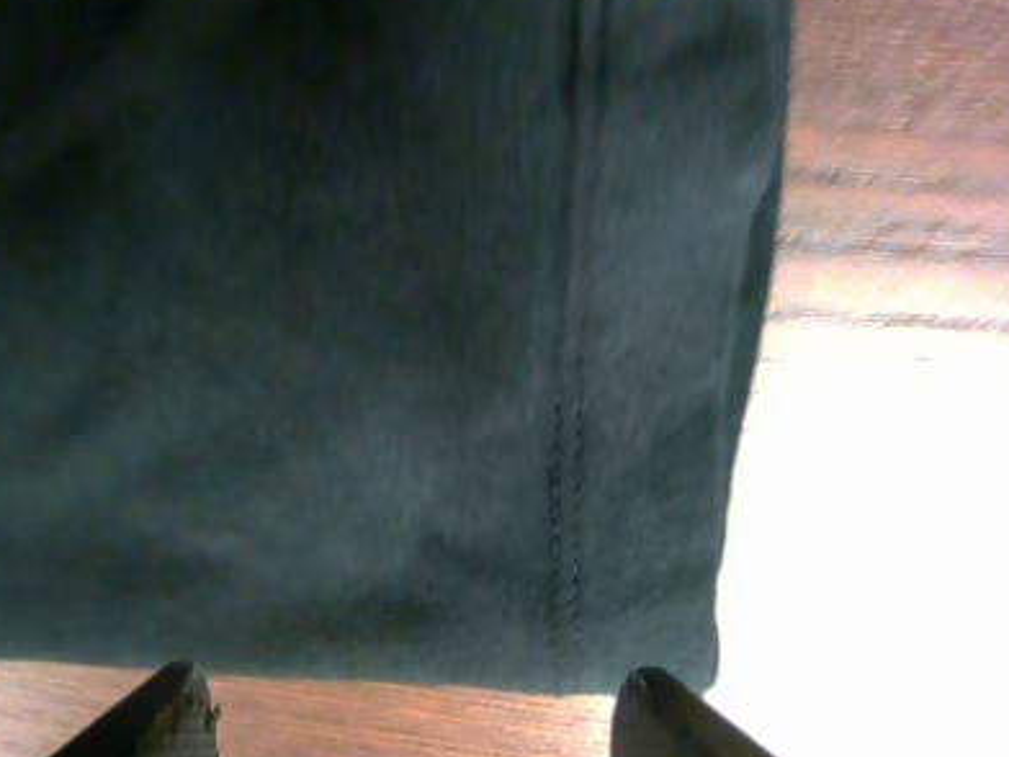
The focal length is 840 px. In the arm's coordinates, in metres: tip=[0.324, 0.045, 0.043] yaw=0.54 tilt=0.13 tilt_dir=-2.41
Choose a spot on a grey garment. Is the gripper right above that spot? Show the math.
Grey garment: at (181, 274)
Going straight down, the gripper lands at: (450, 481)
Error right in the picture ≈ -0.043 m
Error up in the picture ≈ 0.034 m
Picture right, in the arm's axes = (cos(yaw), sin(yaw)) = (cos(0.54), sin(0.54)) = (0.858, 0.514)
Picture up, in the arm's axes = (-sin(yaw), cos(yaw)) = (-0.514, 0.858)
Move = error right * picture right + error up * picture up = -0.043 * (0.858, 0.514) + 0.034 * (-0.514, 0.858) = (-0.054, 0.007) m
Target = tip + move = (0.324, 0.045) + (-0.054, 0.007) = (0.270, 0.052) m
Length of the move = sqrt((-0.054)^2 + 0.007^2) = 0.054 m
Lined up (within 0.02 m)? 0.054 >= 0.02, so no
